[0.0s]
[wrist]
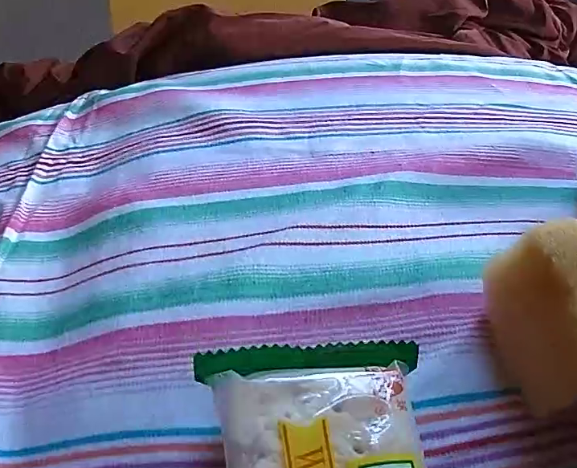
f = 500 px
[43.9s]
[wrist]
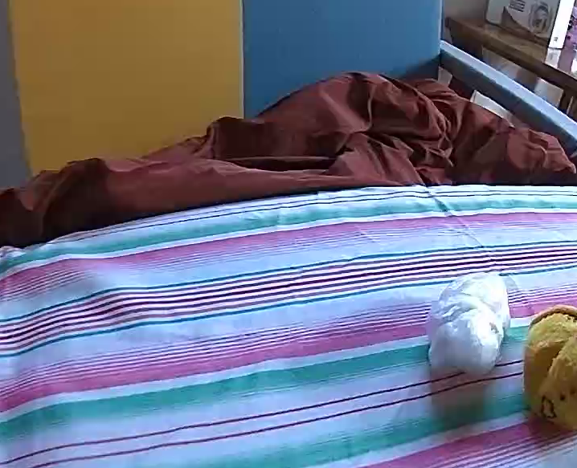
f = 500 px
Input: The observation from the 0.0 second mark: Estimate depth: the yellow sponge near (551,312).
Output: Relative to the camera, the yellow sponge near (551,312) sits at a depth of 12 cm.
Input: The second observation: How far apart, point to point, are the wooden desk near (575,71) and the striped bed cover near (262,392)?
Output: A straight line from the wooden desk near (575,71) to the striped bed cover near (262,392) would be 94 cm long.
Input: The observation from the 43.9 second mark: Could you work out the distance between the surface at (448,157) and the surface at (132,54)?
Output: Straight-line distance, the surface at (448,157) to the surface at (132,54): 52 cm.
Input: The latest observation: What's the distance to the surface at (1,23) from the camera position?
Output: The surface at (1,23) appears at a camera distance of 67 cm.
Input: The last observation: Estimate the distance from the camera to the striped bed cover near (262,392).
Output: The striped bed cover near (262,392) is at a depth of 23 cm.
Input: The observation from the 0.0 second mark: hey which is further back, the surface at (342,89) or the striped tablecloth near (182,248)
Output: Between the surface at (342,89) and the striped tablecloth near (182,248), the greater distance from the camera belongs to the surface at (342,89).
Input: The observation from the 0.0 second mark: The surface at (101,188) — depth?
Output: The scene depth at the surface at (101,188) is 23 cm.
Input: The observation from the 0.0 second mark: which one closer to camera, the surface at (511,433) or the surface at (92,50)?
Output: Comparing the surface at (511,433) and the surface at (92,50), the smaller distance from the camera belongs to the surface at (511,433).
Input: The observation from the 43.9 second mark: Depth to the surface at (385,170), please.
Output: The depth of the surface at (385,170) is 51 cm.
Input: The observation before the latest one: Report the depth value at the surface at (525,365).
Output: The camera sees the surface at (525,365) at a depth of 13 cm.
